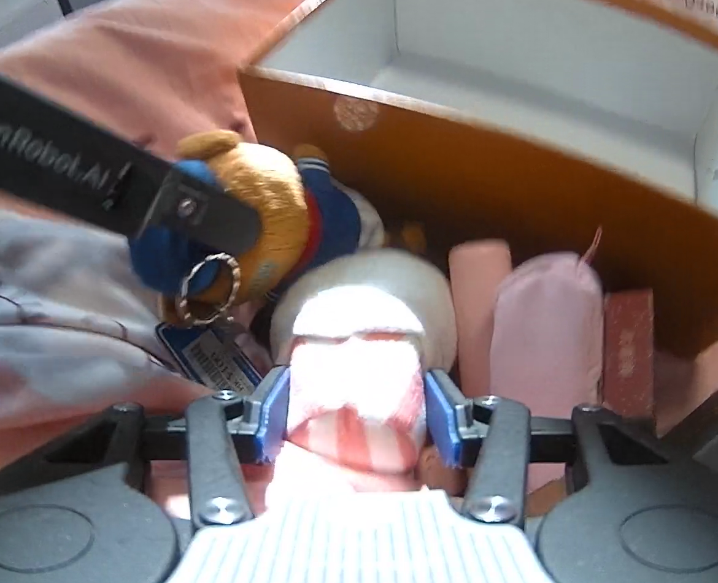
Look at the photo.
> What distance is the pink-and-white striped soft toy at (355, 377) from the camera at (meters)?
0.127 meters
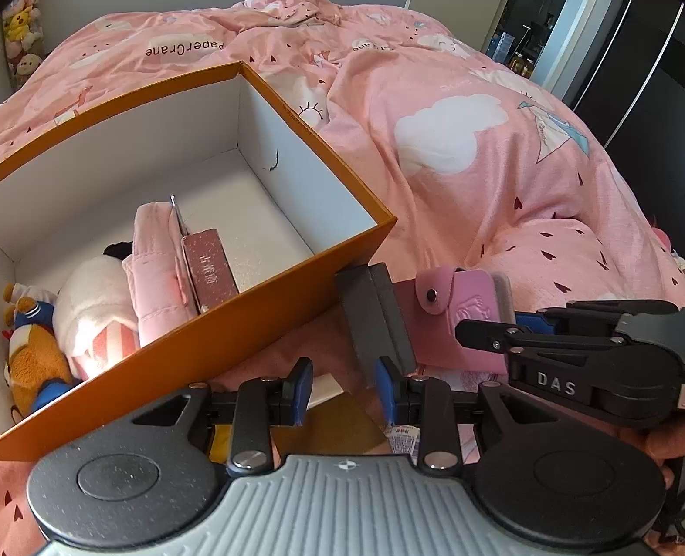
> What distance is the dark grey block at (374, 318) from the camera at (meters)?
0.194 meters
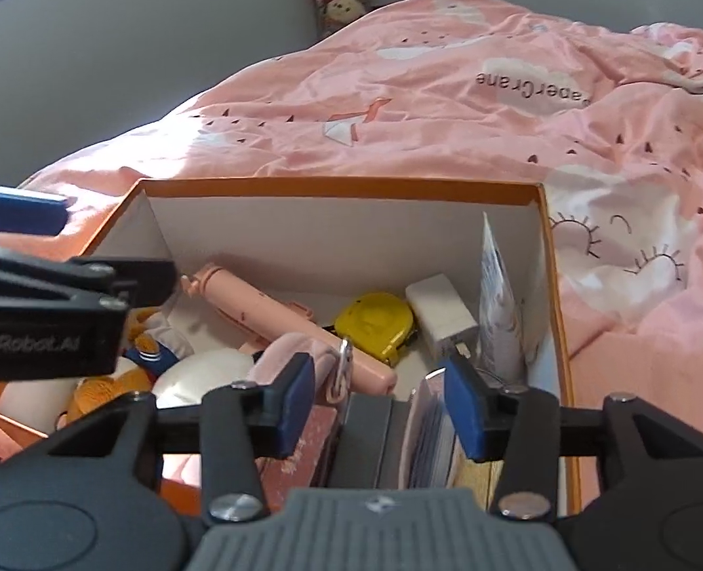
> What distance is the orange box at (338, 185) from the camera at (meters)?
0.320 meters
